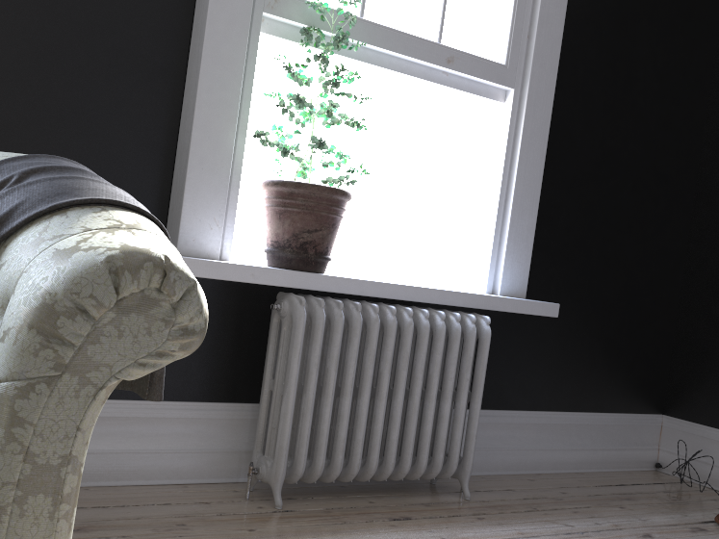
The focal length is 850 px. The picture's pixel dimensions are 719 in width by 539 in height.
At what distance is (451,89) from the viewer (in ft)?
13.2

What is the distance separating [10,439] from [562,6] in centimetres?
355

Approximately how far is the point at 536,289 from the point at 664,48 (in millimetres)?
1612

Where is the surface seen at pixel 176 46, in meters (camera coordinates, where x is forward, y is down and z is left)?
(3.29, -0.86, 0.71)

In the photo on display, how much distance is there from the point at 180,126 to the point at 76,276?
74.6 inches

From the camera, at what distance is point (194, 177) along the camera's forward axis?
3.22m

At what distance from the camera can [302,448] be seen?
10.8ft

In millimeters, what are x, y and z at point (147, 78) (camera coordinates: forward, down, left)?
(3231, -725, 804)

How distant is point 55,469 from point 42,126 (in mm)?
1868

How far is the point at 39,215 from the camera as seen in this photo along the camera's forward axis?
181 centimetres

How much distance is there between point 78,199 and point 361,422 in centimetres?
189

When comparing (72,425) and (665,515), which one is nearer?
(72,425)

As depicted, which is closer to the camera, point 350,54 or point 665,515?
point 350,54

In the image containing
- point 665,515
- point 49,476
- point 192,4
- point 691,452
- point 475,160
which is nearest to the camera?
point 49,476

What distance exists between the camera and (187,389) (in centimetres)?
342

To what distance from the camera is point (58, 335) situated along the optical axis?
4.87 ft

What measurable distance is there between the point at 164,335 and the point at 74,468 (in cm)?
28

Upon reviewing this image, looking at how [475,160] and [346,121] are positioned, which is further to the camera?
[475,160]

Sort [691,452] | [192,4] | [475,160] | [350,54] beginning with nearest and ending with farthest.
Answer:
[192,4] → [350,54] → [475,160] → [691,452]

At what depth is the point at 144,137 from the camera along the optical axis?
128 inches

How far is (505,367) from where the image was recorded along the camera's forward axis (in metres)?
4.39

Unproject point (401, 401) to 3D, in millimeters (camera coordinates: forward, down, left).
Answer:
(3539, 550, -175)

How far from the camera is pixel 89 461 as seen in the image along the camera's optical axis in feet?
10.4
